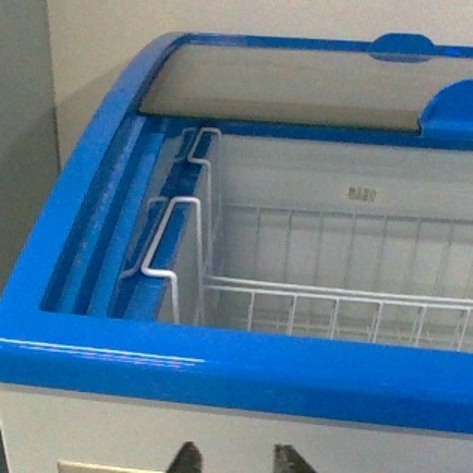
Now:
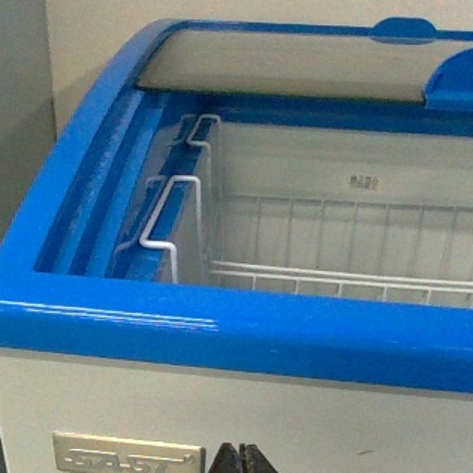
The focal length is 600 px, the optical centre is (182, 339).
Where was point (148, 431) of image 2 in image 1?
[149, 462]
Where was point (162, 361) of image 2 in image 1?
[163, 398]
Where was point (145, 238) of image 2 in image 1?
[147, 266]
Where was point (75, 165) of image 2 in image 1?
[79, 197]
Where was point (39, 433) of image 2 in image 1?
[45, 462]
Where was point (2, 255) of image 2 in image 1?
[9, 292]
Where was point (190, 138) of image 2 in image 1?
[191, 155]
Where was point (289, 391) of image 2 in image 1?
[284, 427]
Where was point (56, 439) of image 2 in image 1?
[60, 468]
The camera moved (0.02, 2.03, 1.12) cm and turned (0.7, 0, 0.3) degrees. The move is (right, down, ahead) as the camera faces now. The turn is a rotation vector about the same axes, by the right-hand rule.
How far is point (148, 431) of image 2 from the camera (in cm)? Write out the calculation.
Same point in image 1: (149, 462)
Lens distortion: small
Corrected for the turn = (149, 462) rotated by (-0.7, 0, -0.3) degrees = (150, 470)
Shift in y = 470 − 431 = 39 px
Pixels from centre = 470 − 339 = 131 px
Depth = (focal length × move down − pixels from centre × move ahead) ÷ shift = (600 × 2.03 − 131 × 1.12) ÷ 39 = (1218 − 146.72) ÷ 39 = 1071.28 ÷ 39 = 27.5 cm
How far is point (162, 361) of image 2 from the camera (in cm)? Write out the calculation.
Same point in image 1: (163, 398)
Lens distortion: small
Corrected for the turn = (163, 398) rotated by (-0.7, 0, -0.3) degrees = (163, 406)
Shift in y = 406 − 361 = 45 px
Pixels from centre = 406 − 339 = 67 px
Depth = (focal length × move down − pixels from centre × move ahead) ÷ shift = (600 × 2.03 − 67 × 1.12) ÷ 45 = (1218 − 75.04) ÷ 45 = 1142.96 ÷ 45 = 25.4 cm
